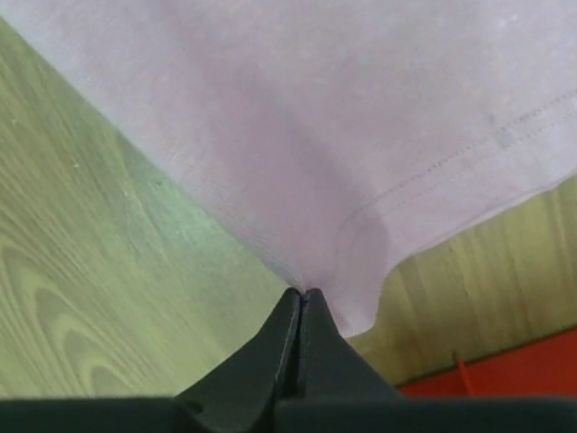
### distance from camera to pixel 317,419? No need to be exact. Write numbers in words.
thirty-three millimetres

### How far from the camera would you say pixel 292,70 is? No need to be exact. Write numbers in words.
one hundred eighty-one millimetres

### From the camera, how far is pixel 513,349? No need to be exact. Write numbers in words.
two hundred thirty-one millimetres

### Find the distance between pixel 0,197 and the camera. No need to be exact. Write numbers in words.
two hundred four millimetres

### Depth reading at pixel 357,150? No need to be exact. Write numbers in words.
one hundred ninety-three millimetres

